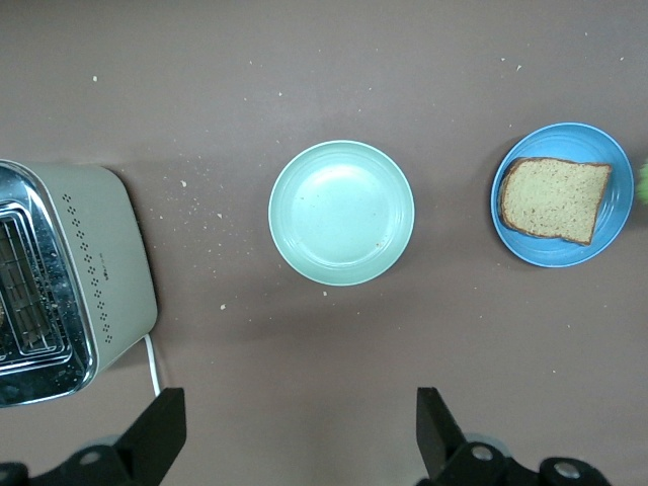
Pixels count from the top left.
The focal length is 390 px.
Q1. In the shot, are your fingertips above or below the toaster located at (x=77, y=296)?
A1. below

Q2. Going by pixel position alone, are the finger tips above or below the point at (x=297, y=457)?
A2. above

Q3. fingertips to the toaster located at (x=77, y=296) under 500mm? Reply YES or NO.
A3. YES

